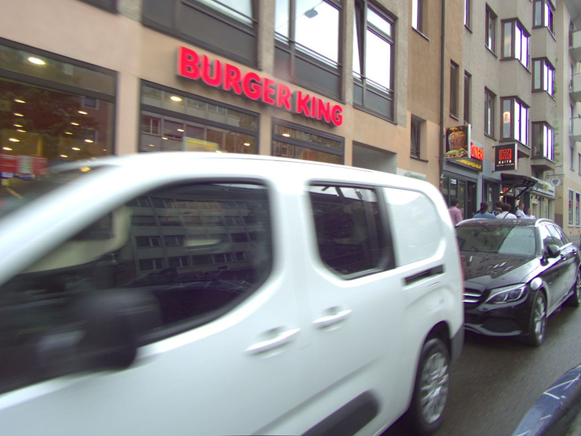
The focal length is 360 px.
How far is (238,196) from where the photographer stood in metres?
1.45

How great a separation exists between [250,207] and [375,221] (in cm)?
90

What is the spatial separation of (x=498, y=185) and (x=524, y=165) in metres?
3.63

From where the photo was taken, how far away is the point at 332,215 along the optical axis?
6.17 ft

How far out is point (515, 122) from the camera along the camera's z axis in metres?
15.7

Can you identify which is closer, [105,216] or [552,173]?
[105,216]

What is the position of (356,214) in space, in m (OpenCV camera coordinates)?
(0.38, -0.02, 2.12)

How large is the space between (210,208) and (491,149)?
1597 cm

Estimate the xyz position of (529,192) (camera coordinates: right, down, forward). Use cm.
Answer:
(1196, -124, 1906)

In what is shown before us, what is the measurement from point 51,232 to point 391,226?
1844 mm

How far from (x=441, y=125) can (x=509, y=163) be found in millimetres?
5026

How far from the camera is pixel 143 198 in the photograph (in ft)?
3.66

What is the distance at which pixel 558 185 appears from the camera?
22.7 m

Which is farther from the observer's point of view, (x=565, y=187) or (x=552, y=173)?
(x=565, y=187)

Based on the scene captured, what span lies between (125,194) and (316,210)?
0.94 m

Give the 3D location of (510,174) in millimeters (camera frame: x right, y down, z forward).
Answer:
(9202, -1762, 15876)

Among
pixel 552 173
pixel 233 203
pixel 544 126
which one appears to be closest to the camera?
pixel 233 203

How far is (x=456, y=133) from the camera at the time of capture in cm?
1156

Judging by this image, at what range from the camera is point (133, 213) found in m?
1.10

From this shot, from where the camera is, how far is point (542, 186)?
20252 mm

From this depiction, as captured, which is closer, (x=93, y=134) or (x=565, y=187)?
(x=93, y=134)

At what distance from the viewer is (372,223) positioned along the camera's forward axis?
2.14m

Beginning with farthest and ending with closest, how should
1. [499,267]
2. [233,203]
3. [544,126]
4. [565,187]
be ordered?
[565,187], [544,126], [499,267], [233,203]
